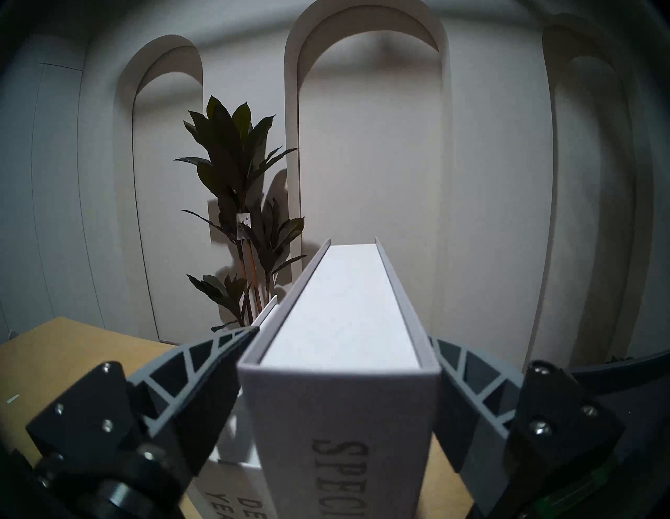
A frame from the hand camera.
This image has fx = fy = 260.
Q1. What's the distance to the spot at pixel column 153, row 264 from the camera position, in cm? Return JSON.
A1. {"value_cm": 182}

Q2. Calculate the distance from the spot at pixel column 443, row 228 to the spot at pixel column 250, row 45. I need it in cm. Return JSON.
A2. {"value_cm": 139}

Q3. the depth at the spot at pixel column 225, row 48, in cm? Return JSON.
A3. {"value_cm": 120}

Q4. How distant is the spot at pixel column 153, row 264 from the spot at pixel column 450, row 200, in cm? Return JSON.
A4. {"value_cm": 205}

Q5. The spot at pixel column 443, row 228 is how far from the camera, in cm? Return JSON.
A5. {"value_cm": 128}

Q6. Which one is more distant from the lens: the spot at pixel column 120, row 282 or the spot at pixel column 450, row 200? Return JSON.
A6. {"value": "spot at pixel column 120, row 282"}

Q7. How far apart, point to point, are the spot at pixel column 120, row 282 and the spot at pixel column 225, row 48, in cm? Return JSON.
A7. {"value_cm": 171}

